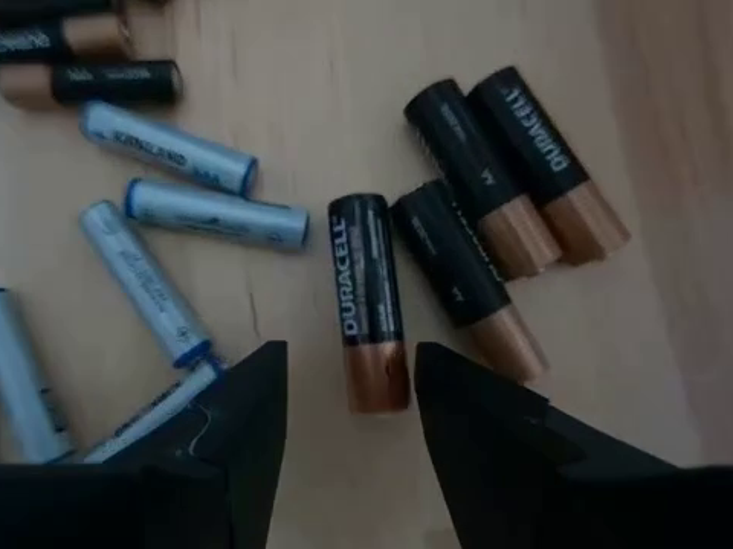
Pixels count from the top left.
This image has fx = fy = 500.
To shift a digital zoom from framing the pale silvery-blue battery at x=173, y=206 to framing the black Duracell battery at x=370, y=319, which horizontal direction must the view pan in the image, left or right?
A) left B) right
B
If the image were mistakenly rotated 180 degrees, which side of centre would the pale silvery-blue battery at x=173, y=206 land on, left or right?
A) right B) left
A
